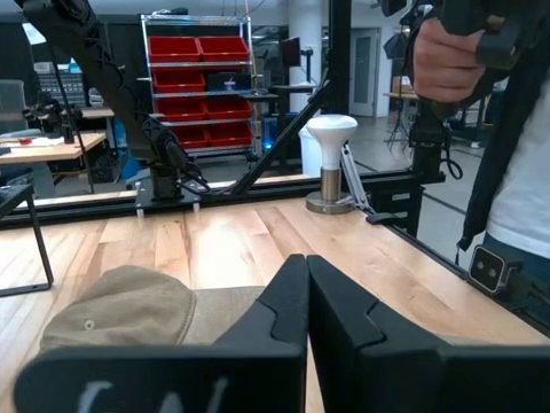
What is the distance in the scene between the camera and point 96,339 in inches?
11.07

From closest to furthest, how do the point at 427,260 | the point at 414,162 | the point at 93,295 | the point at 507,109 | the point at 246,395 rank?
the point at 246,395
the point at 93,295
the point at 507,109
the point at 427,260
the point at 414,162

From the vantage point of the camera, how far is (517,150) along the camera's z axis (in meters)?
0.437

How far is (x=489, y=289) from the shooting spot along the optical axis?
16.70 inches

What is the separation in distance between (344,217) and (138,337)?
475 millimetres

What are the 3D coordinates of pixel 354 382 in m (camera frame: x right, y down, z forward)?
(0.014, 0.030, 0.063)

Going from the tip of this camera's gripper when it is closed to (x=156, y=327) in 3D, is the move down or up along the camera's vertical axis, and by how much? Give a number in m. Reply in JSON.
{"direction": "down", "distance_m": 0.081}

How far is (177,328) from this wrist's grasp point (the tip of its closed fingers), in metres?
0.240

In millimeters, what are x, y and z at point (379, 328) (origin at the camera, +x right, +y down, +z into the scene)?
(18, 21, 64)

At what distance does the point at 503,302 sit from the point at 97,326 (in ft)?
1.368

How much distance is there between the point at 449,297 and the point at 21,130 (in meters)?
3.088

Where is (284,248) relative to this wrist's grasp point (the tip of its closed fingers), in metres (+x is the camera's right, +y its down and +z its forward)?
(0.005, 0.044, 0.463)

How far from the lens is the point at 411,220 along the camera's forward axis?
3.040 feet

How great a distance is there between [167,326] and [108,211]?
0.486 metres

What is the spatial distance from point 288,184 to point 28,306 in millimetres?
551

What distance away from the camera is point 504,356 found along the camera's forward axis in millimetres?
35

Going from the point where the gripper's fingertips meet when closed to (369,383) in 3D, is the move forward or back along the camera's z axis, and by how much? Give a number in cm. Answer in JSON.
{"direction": "back", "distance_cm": 5.3}

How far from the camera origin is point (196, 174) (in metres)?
0.802

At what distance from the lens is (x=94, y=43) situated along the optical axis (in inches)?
21.34

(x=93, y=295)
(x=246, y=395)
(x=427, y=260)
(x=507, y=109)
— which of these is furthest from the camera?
(x=427, y=260)

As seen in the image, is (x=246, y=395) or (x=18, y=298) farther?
(x=18, y=298)

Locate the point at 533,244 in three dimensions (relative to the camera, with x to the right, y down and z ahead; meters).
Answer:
(0.290, 0.043, 0.413)

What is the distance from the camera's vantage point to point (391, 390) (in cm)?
4.9

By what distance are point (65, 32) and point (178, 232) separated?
33.8cm

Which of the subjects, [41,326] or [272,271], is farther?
[272,271]

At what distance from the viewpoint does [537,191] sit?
1.370ft

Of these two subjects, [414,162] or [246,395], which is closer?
[246,395]
